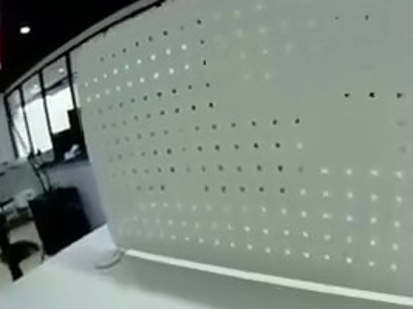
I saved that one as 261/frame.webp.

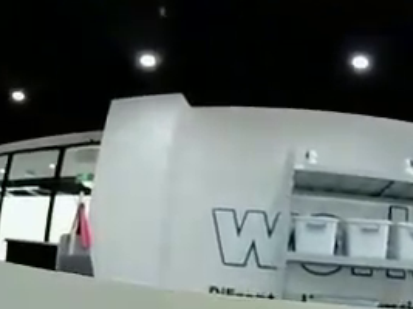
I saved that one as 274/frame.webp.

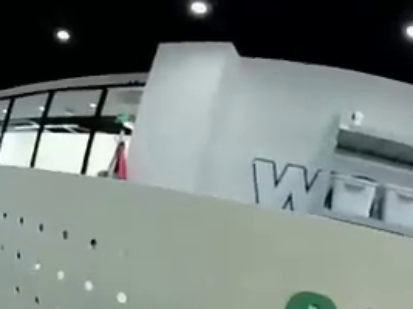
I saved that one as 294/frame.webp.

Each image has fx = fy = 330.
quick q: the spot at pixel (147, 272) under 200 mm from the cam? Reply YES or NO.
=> YES.
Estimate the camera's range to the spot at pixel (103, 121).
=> About 3891 mm.
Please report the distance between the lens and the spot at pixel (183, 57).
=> About 2876 mm.
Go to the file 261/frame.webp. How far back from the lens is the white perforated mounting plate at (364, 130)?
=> About 286 mm.
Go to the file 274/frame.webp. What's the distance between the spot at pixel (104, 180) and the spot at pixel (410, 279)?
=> About 2668 mm.
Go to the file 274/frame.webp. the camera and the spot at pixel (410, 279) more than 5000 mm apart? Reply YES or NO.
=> NO.
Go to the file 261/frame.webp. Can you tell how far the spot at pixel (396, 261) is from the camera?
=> About 287 mm.
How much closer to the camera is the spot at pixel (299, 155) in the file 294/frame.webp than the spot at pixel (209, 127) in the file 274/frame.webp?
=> 388 mm.
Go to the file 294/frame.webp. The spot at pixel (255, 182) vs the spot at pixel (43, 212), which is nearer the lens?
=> The spot at pixel (43, 212).
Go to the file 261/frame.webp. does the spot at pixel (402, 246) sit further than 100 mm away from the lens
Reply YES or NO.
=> YES.
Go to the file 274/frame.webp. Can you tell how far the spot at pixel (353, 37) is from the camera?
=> About 2295 mm.
